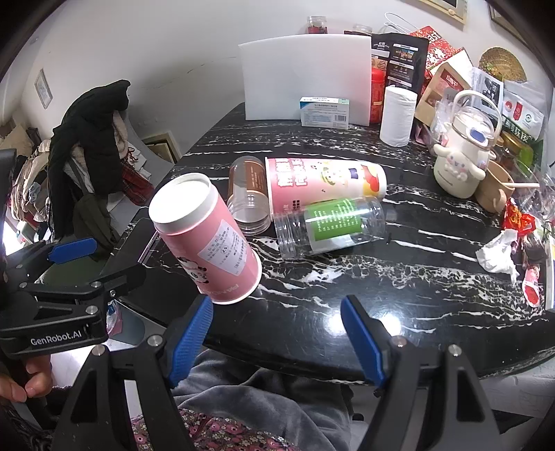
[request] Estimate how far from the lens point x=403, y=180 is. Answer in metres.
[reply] 0.330
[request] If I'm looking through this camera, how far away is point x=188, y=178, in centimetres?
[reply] 17.8
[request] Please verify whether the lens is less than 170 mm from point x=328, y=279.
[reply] Nope
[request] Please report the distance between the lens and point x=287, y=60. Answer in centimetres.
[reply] 39.5
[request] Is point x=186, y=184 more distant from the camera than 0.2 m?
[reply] Nope
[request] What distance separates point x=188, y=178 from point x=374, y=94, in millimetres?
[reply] 496
